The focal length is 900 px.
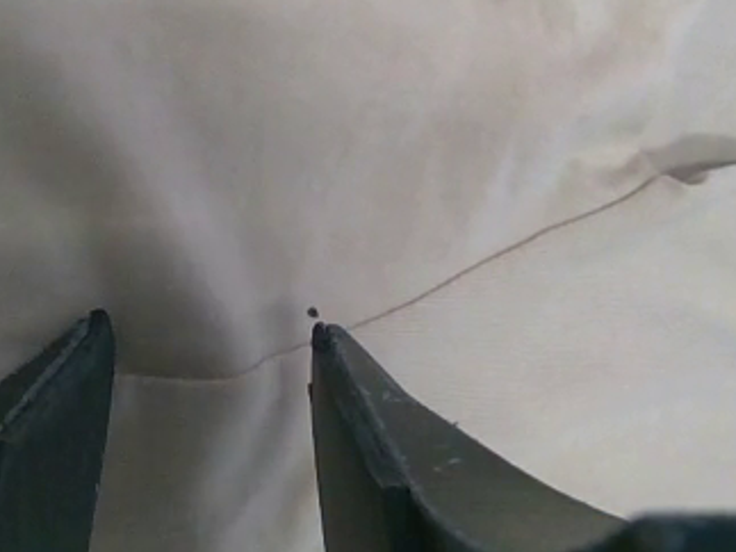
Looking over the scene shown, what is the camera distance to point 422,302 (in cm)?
19.3

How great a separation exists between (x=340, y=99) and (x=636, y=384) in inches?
4.98

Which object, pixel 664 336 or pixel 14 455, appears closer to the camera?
pixel 14 455

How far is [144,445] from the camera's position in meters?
0.16

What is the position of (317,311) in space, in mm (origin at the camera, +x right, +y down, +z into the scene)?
(-10, 7, 176)

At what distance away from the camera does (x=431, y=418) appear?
10.5 centimetres

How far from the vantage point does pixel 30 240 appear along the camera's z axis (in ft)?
0.45

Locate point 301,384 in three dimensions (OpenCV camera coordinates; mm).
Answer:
(-14, 21, 179)

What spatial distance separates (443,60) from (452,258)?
0.138 ft

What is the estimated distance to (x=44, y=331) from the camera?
0.472 ft

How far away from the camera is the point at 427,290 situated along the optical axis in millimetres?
193

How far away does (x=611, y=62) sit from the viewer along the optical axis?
0.21 meters

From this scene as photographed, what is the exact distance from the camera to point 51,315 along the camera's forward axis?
0.14 meters

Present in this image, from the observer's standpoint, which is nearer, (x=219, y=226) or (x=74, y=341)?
(x=74, y=341)

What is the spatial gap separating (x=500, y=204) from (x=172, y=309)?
0.259ft

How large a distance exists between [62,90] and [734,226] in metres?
0.19

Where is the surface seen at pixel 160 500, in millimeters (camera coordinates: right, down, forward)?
(-38, 41, 163)

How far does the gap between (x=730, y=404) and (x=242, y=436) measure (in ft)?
0.56

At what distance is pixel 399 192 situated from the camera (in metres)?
0.18

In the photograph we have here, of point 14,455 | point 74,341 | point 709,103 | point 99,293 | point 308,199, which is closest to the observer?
point 14,455

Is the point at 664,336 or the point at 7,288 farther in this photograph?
the point at 664,336

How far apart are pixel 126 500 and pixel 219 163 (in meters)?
0.06

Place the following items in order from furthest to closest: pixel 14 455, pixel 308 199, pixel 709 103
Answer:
pixel 709 103 > pixel 308 199 > pixel 14 455
